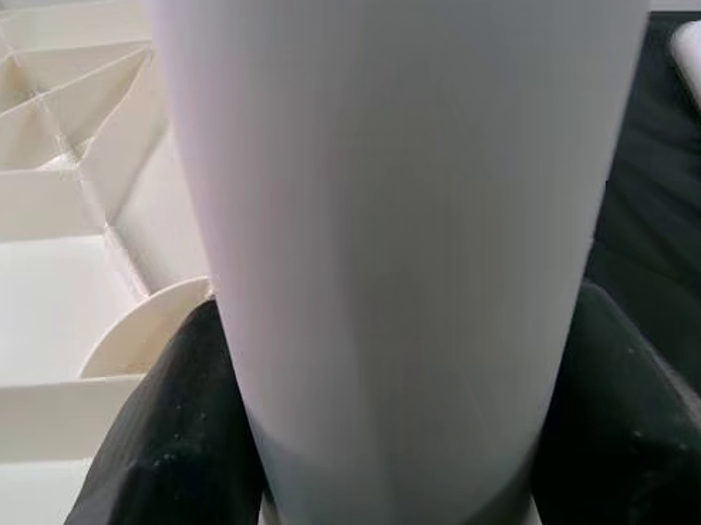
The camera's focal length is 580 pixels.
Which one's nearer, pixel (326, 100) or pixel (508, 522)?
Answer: Pixel (326, 100) is closer.
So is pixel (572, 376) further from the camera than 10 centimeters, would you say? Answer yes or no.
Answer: No
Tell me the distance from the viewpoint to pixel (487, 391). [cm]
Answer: It's roughly 5.5 centimeters from the lens.
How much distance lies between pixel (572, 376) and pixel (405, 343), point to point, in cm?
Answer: About 2.1 centimeters, straight-line.
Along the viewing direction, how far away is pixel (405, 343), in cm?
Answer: I'd say 5.2 centimeters.
